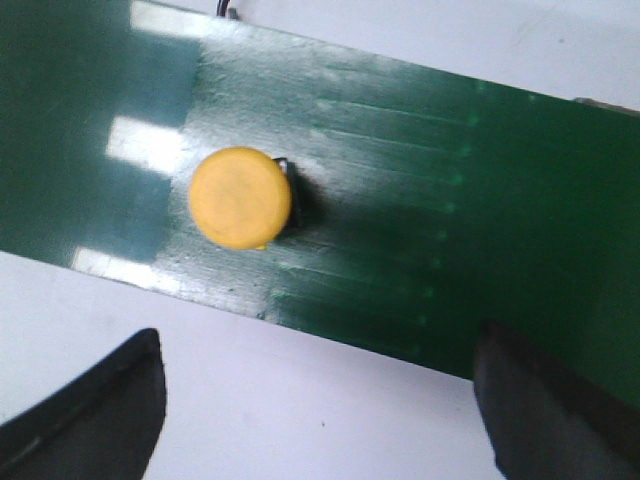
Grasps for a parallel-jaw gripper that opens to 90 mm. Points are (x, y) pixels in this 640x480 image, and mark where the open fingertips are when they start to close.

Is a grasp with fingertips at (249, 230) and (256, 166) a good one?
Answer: No

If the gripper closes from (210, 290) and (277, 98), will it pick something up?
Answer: Yes

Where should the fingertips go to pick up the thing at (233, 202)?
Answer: [[248, 269], [258, 126]]

